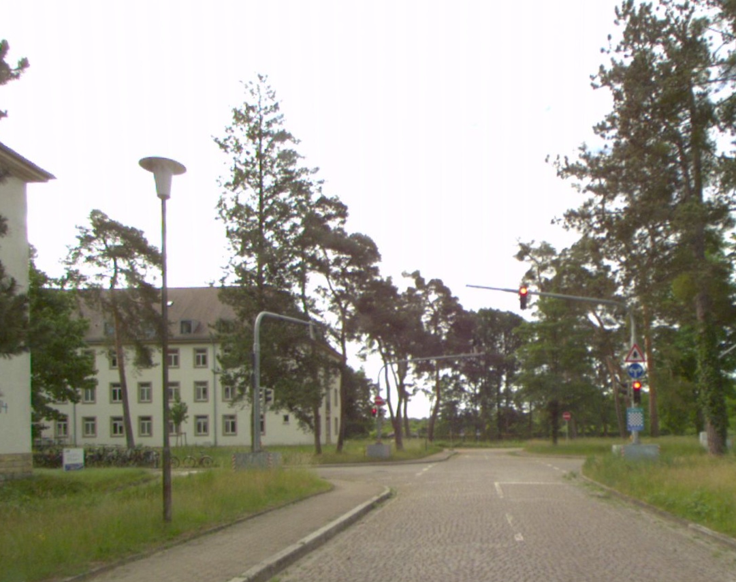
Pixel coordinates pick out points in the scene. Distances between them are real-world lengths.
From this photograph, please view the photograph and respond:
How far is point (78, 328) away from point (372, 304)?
65.3 feet

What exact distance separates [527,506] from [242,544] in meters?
6.49

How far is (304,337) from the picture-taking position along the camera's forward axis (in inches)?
1515

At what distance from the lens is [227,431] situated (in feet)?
216

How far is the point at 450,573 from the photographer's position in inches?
275

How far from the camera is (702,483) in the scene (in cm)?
1011

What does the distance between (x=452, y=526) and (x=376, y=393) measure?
33.8 m

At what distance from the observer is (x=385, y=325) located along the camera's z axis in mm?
41860

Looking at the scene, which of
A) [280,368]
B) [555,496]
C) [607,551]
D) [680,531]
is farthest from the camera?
[280,368]

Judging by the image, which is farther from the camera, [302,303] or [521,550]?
[302,303]

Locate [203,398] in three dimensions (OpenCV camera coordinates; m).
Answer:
(-16.60, 11.41, 67.26)

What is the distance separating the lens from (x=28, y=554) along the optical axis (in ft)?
23.4

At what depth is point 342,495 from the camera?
1627 cm

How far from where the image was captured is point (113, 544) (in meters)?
7.45

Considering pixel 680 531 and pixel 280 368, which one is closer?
pixel 680 531

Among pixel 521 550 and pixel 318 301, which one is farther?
pixel 318 301

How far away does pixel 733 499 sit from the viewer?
8.53m

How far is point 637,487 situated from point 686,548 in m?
6.51

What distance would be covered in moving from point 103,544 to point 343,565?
3.06 meters

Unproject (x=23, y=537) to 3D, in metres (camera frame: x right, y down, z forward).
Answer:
(-4.44, 3.24, 8.43)

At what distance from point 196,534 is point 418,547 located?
3.38m

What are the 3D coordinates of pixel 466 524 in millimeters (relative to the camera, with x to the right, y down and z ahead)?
(1756, 4073, 10312)

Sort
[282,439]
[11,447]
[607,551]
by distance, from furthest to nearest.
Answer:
[282,439] → [11,447] → [607,551]
